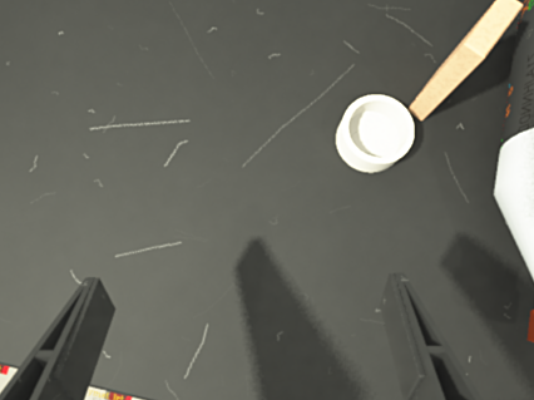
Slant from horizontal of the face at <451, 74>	90 degrees
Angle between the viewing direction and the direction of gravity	13 degrees
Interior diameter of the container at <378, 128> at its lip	31 mm
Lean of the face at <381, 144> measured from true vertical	90 degrees
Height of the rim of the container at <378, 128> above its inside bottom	13 mm
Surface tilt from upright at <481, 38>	90 degrees
